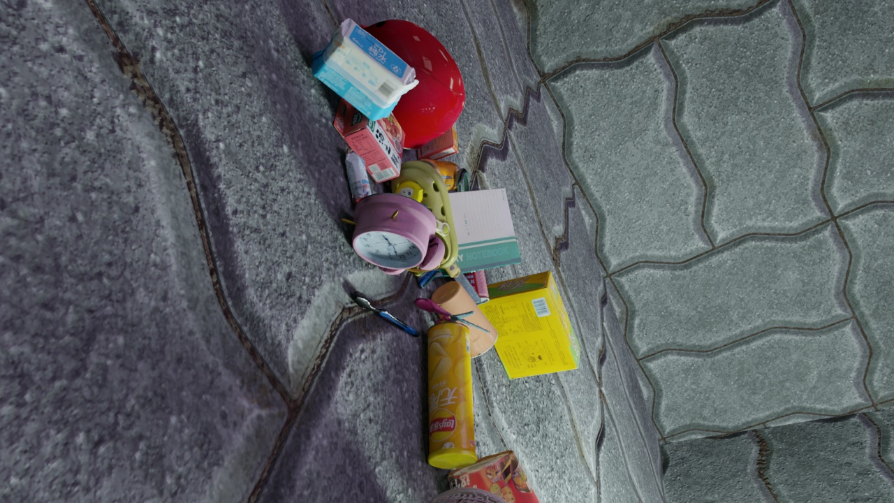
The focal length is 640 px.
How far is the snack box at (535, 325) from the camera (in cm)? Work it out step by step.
Edges: (511, 279), (547, 373)
Real size across the line of sight ≈ 21.0 cm
Size in pixels = √((547 − 511)² + (373 − 279)²) = 101 px
Distance from the camera = focal length × real size / size in pixels = 640 × 21.0 / 101 = 133.1 cm
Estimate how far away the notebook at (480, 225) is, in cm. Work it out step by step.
Edges: (480, 190), (489, 268)
Real size across the line of sight ≈ 14.5 cm
Size in pixels = √((489 − 480)² + (268 − 190)²) = 79 px
Distance from the camera = focal length × real size / size in pixels = 640 × 14.5 / 79 = 117.5 cm
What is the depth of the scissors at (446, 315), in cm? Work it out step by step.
Edges: (414, 301), (489, 332)
Real size across the line of sight ≈ 13.1 cm
Size in pixels = √((489 − 414)² + (332 − 301)²) = 81 px
Distance from the camera = focal length × real size / size in pixels = 640 × 13.1 / 81 = 103.5 cm
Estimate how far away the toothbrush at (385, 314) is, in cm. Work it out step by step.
Edges: (351, 294), (415, 336)
Real size across the line of sight ≈ 11.1 cm
Size in pixels = √((415 − 351)² + (336 − 294)²) = 77 px
Distance from the camera = focal length × real size / size in pixels = 640 × 11.1 / 77 = 92.3 cm
